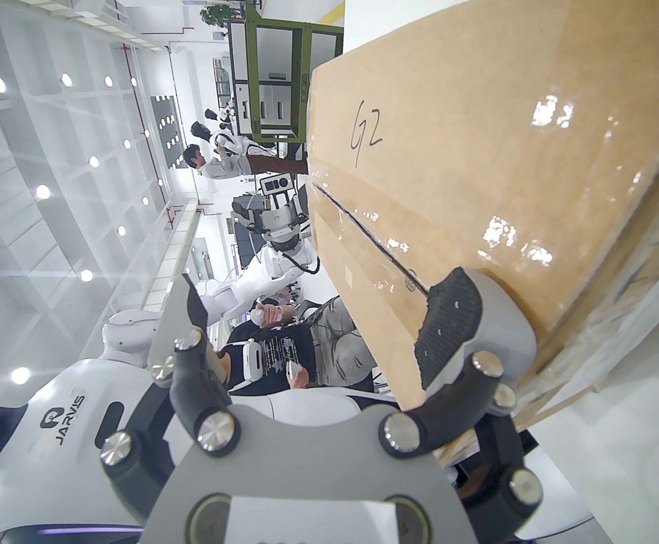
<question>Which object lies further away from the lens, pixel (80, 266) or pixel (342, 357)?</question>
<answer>Pixel (80, 266)</answer>
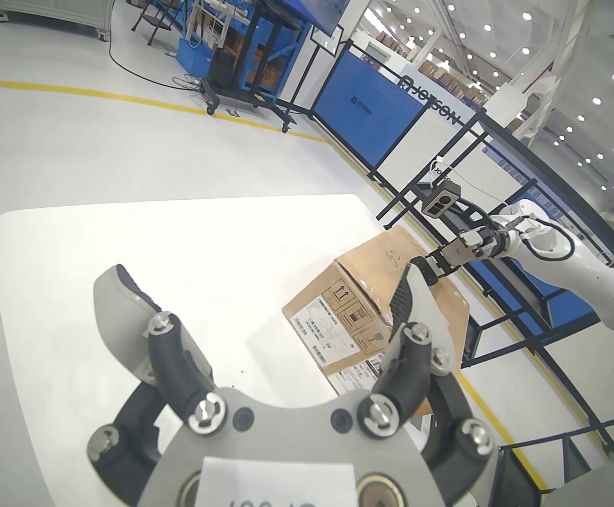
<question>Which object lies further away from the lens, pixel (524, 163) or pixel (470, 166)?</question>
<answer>Pixel (470, 166)</answer>
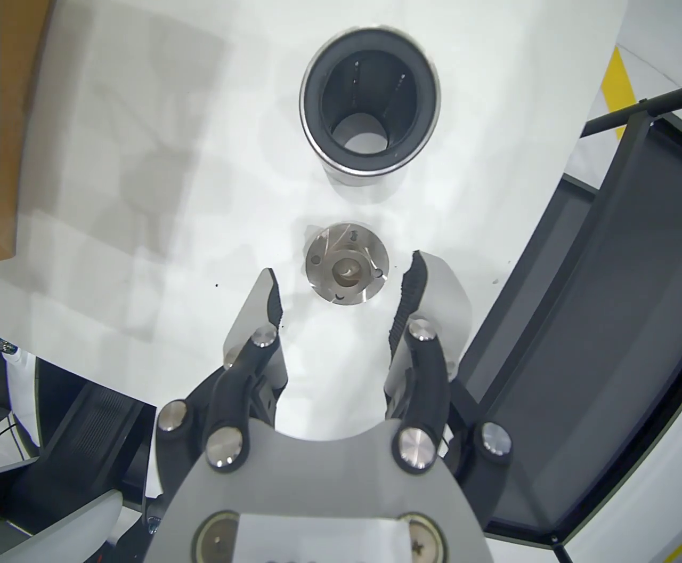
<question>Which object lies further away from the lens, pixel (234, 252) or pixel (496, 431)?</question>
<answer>Pixel (234, 252)</answer>
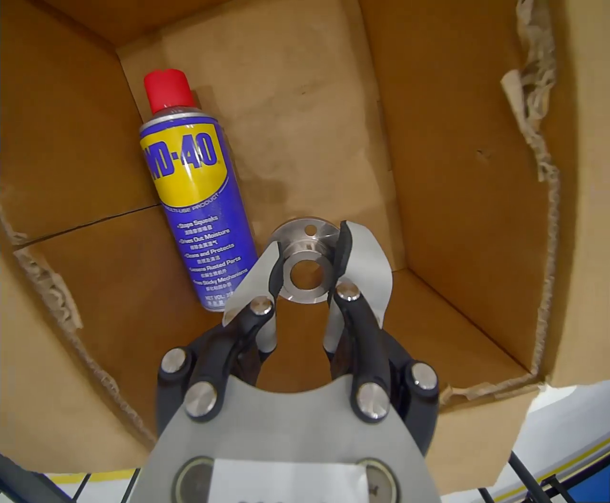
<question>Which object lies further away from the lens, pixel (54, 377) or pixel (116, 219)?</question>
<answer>Pixel (116, 219)</answer>
